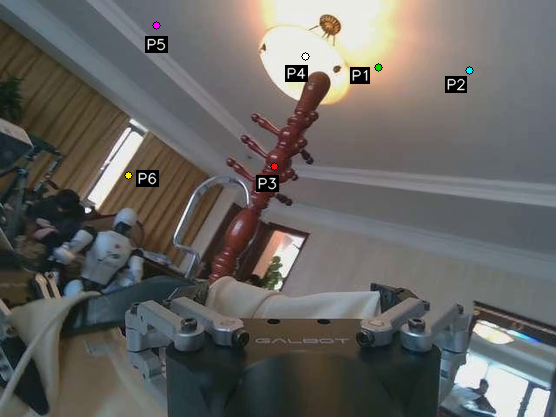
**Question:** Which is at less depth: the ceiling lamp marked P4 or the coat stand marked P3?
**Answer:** It looks like the coat stand is nearer.

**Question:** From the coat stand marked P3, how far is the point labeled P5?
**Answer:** They're about 2.64 metres apart.

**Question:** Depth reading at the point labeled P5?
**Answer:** 2.99 metres.

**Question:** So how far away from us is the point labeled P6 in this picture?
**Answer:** Somewhere near 4.97 metres.

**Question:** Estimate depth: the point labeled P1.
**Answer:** Approximately 2.19 metres.

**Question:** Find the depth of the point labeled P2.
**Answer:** It's about 1.88 metres away.

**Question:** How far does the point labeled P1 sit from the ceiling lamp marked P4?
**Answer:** About 0.63 metres.

